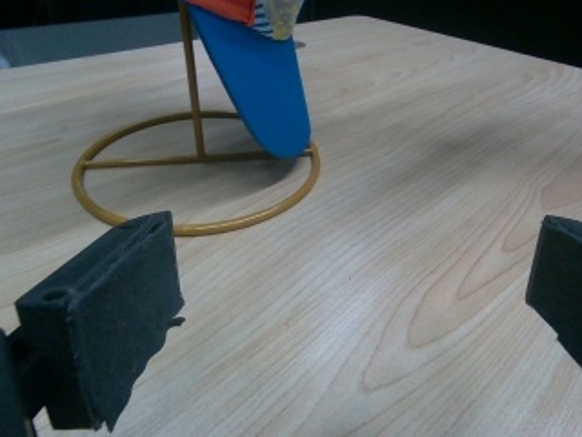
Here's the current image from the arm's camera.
Can you tell how far the spot at pixel 546,77 is from the camera?
I'd estimate 458 millimeters.
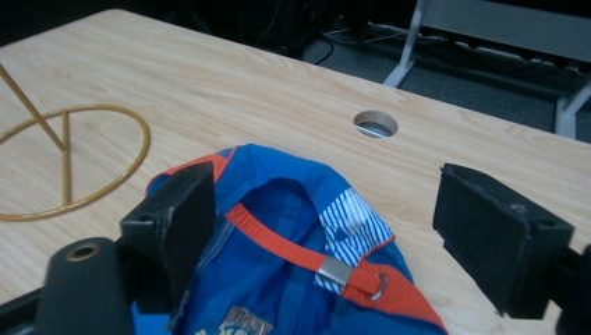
Can you tell how far the spot at pixel 492,191 is from the camera?
I'd estimate 77 millimeters.
